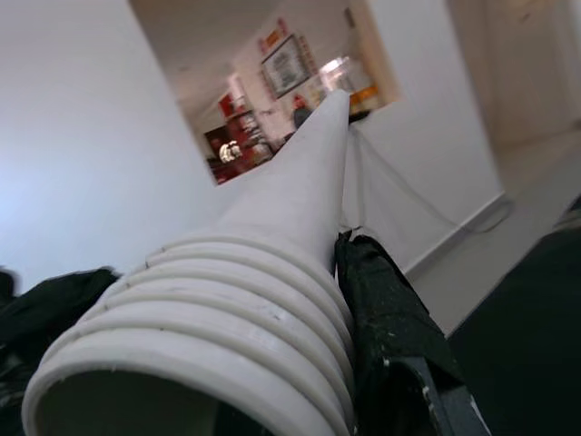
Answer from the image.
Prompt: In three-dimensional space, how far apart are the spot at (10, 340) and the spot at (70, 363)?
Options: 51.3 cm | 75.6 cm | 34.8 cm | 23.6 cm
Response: 23.6 cm

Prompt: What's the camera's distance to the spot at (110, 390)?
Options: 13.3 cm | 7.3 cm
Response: 7.3 cm

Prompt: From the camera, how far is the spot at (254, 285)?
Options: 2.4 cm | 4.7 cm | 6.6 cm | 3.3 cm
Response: 6.6 cm

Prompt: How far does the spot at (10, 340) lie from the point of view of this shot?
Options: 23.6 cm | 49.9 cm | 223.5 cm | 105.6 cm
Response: 23.6 cm

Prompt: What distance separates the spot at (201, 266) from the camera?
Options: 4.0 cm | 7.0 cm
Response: 7.0 cm

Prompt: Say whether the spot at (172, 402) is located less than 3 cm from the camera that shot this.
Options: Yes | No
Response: No

